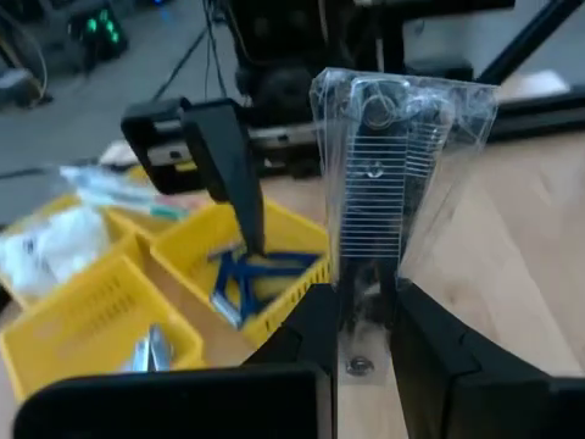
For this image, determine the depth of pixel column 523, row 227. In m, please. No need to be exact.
The depth is 0.36 metres.
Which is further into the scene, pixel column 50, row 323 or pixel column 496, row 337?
Pixel column 50, row 323 lies farther out.
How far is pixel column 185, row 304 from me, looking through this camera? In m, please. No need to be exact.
Looks like 0.39 metres.
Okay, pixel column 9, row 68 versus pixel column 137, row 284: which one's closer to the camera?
The nearer one is pixel column 137, row 284.
